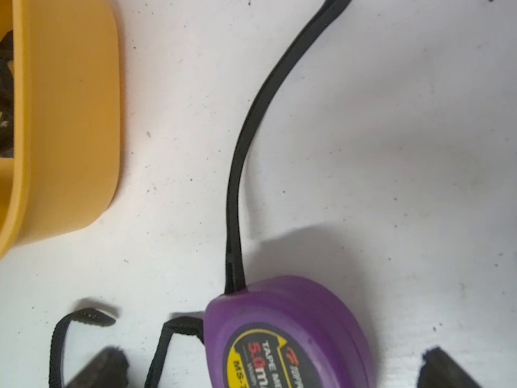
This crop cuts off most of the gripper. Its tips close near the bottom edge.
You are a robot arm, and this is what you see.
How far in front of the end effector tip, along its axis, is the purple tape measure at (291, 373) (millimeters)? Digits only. 23
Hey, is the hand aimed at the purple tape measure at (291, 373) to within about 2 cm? No
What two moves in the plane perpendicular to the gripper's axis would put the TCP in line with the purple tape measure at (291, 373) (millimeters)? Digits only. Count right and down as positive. [9, 35]
